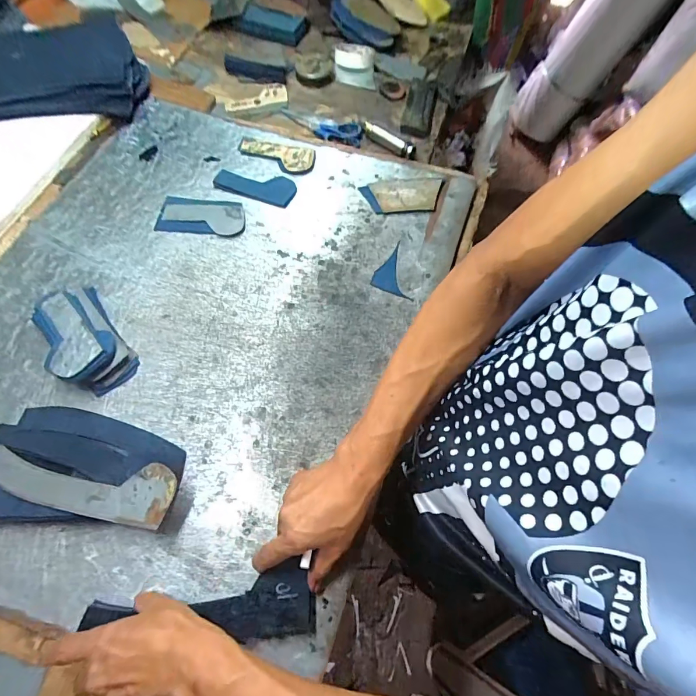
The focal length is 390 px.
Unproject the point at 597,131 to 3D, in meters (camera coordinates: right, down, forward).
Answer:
(1.083, -0.939, 1.681)

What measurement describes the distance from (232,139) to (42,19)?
28.23 inches

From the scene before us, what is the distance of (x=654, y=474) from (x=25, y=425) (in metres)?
0.599

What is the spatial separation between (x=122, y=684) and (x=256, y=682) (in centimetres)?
11.2

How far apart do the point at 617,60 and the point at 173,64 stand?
6.109ft

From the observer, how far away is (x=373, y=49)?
0.833m

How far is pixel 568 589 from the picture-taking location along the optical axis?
21.1 centimetres

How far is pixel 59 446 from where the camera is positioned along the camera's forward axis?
0.444 metres

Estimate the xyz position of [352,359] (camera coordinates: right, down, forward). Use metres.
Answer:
(0.007, 0.016, 0.522)

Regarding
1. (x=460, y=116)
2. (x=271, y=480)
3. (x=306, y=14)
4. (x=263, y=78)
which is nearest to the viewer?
(x=271, y=480)

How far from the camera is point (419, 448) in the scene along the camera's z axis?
1.308 ft

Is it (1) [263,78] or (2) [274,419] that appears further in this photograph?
(1) [263,78]

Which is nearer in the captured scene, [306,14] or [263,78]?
[263,78]

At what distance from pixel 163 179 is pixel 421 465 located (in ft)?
1.994

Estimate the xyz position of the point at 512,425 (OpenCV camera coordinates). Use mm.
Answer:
(122, 58, 287)

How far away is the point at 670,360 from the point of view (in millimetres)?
184

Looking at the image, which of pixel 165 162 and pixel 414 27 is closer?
pixel 165 162

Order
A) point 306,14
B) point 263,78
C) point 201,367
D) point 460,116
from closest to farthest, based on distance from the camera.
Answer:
point 201,367 < point 263,78 < point 306,14 < point 460,116

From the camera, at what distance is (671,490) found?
0.599 ft

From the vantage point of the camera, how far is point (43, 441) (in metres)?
0.446

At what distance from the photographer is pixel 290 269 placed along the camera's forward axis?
0.580m

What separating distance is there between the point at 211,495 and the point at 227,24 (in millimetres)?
967

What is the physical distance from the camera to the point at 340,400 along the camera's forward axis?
498 mm
